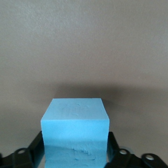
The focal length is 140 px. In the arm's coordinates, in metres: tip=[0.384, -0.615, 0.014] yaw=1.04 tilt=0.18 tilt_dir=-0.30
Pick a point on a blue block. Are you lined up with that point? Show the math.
Blue block: pixel (74, 133)
Going straight down, the gripper lands at: (76, 136)
Error right in the image ≈ 0.000 m
Error up in the image ≈ 0.028 m
Image right, in the arm's axes = (cos(yaw), sin(yaw)) = (cos(1.04), sin(1.04)) = (0.506, 0.862)
Image up, in the arm's axes = (-sin(yaw), cos(yaw)) = (-0.862, 0.506)
Move = error right * image right + error up * image up = 0.000 * (0.506, 0.862) + 0.028 * (-0.862, 0.506) = (-0.024, 0.014) m
Goal = tip + move = (0.384, -0.615) + (-0.024, 0.014) = (0.360, -0.601) m
Length of the move = sqrt((-0.024)^2 + 0.014^2) = 0.028 m
Lined up (within 0.02 m)? 0.028 >= 0.02, so no
